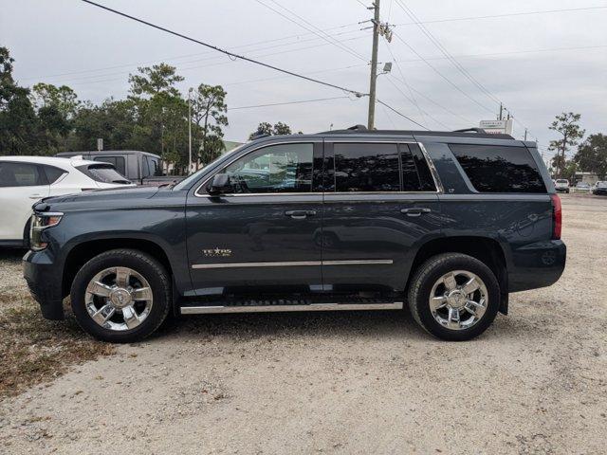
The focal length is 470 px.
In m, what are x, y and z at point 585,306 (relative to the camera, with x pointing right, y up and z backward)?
(3.34, -0.94, -5.58)

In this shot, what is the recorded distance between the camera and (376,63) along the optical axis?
2350 cm

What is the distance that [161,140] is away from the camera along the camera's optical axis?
2056 inches

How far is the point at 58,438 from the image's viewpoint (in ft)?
9.04

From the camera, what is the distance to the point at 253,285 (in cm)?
425

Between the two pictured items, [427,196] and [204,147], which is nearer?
[427,196]

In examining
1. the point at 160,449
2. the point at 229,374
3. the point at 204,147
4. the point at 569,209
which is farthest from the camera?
the point at 204,147

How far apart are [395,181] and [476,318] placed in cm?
148

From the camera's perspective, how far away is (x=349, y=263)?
4.27 meters

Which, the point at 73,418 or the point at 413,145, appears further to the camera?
the point at 413,145

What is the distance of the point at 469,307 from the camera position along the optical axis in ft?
14.3

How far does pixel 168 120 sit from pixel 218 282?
51.2 meters

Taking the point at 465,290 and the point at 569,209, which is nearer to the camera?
the point at 465,290

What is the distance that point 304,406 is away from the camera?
3170 millimetres

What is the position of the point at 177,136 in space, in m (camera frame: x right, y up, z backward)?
(-13.28, 9.67, -49.81)

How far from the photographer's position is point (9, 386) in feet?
11.0

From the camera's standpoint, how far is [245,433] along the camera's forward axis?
2830 mm

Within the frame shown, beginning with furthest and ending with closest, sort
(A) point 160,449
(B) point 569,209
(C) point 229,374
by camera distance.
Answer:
(B) point 569,209, (C) point 229,374, (A) point 160,449

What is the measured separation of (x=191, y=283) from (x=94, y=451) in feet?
5.70

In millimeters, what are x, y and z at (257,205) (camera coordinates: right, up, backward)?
(-408, 198, -4180)

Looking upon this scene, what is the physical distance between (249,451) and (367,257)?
2.10 metres

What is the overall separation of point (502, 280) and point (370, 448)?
2469 mm

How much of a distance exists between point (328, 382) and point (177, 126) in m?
50.8
